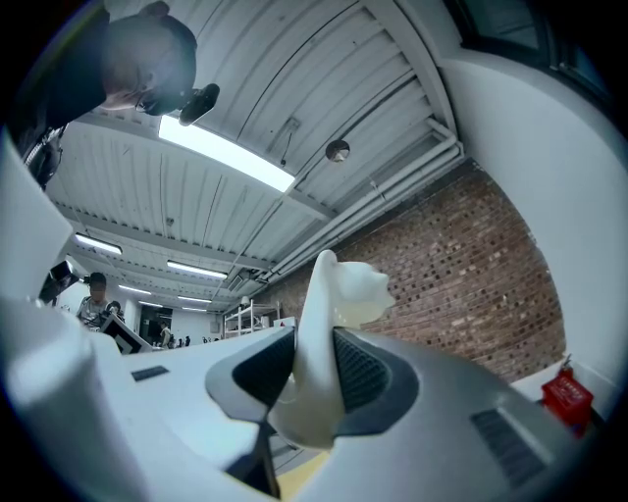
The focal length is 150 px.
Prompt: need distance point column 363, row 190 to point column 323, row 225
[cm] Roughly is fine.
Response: about 82 cm

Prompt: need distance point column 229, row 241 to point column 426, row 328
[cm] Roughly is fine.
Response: about 294 cm

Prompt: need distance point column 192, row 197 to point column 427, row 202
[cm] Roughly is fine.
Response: about 271 cm

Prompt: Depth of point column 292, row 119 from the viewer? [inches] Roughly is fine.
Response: about 38 in

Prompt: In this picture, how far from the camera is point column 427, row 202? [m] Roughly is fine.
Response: about 1.34 m

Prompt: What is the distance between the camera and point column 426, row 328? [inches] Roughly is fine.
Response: about 43 in

